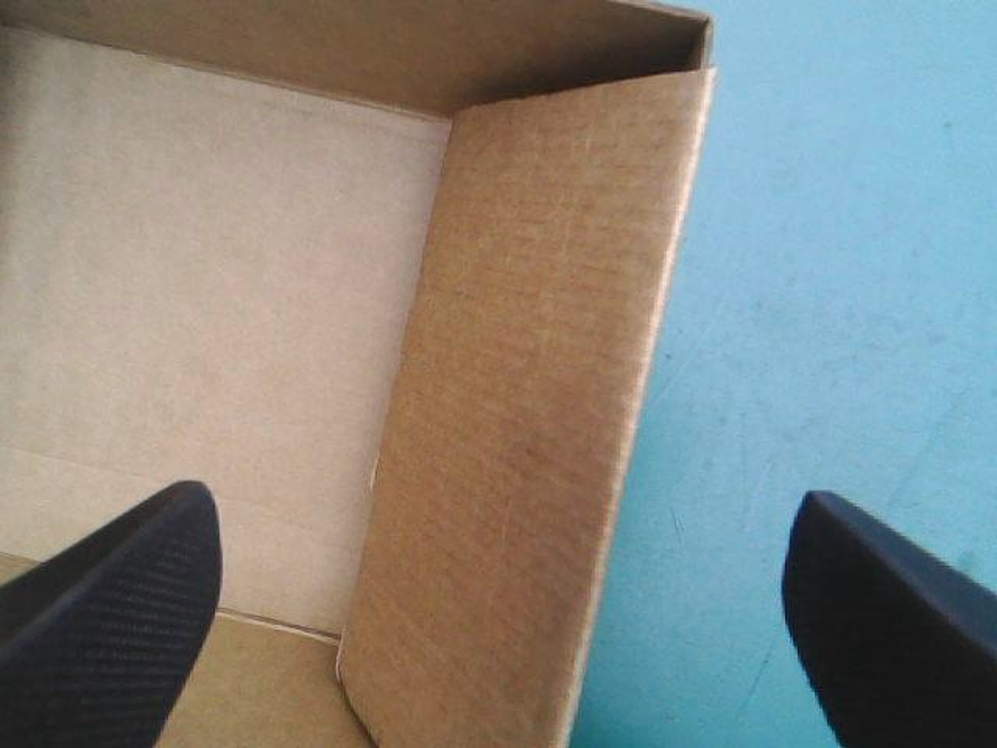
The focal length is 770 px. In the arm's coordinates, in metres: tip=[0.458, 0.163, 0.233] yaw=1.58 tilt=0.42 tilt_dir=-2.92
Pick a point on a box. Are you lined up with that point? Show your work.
Box: pixel (337, 261)
Spot straight below the gripper: (520, 495)
Gap right in the image ≈ -0.068 m
Gap up in the image ≈ 0.065 m
Image right, in the arm's axes = (cos(yaw), sin(yaw)) = (cos(1.58), sin(1.58)) = (-0.009, 1.000)
Image up, in the arm's axes = (-sin(yaw), cos(yaw)) = (-1.000, -0.009)
Move = gap right × image right + gap up × image up = -0.068 × (-0.009, 1.000) + 0.065 × (-1.000, -0.009) = (-0.064, -0.069) m
New position = tip + move = (0.458, 0.163) + (-0.064, -0.069) = (0.394, 0.094) m
Distance to move = √((-0.064)² + (-0.069)²) = 0.094 m
Lined up (within 0.02 m)? 0.094 ≥ 0.02, so no
